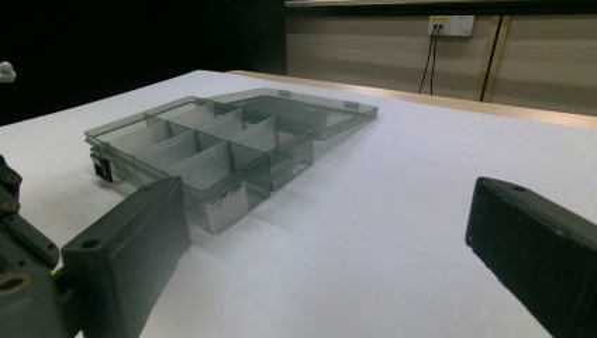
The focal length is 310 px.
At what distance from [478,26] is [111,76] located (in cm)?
134.1

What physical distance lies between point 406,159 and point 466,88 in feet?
4.274

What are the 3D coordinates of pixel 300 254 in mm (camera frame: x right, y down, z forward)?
(2, 57, 203)

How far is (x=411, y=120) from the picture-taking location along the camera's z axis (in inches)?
14.69

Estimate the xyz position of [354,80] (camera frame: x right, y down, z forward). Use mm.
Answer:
(299, -467, 1633)

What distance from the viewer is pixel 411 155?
0.305 meters

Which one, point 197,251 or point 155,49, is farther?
point 155,49

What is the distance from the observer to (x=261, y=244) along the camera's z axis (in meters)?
0.214

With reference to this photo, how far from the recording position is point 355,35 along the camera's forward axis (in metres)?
1.509

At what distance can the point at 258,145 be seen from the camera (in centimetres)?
29.9

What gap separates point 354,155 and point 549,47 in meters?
1.310

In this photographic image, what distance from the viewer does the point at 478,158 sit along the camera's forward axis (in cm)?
29.0

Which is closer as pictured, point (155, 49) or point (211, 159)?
point (211, 159)

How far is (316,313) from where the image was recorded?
6.54 inches

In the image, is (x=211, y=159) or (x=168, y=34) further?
(x=168, y=34)

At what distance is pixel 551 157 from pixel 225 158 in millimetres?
298

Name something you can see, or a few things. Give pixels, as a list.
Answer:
- box (203, 148)

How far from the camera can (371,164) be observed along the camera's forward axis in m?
0.297
